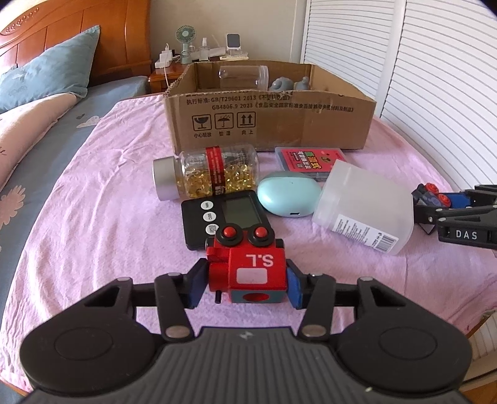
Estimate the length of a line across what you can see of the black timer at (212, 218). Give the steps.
Real size ~ 6.9 cm
Edges: (183, 228), (260, 204)
Size in pixels = sqrt((260 - 183)**2 + (228 - 204)**2) = 81 px
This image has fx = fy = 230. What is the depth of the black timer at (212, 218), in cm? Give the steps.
Distance = focal length * real size / size in pixels = 230 * 6.9 / 81 = 19.6 cm
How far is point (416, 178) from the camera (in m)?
0.26
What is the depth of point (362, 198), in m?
0.17
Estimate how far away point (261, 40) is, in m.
1.07
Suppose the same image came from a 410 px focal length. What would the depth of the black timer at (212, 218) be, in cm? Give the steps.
Distance = focal length * real size / size in pixels = 410 * 6.9 / 81 = 34.9 cm
